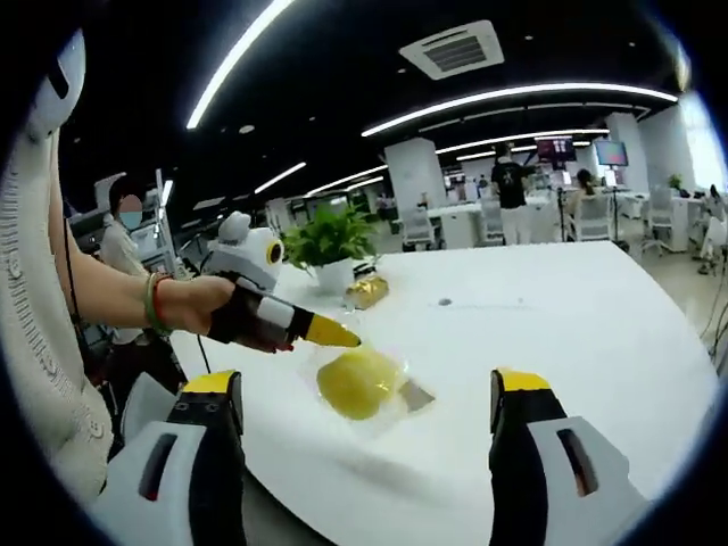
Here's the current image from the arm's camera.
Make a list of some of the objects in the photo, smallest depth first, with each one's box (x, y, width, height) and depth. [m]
- green potted plant: [283, 207, 92, 86], 0.836 m
- white office chair: [480, 197, 24, 48], 2.834 m
- white office chair: [400, 208, 37, 43], 3.547 m

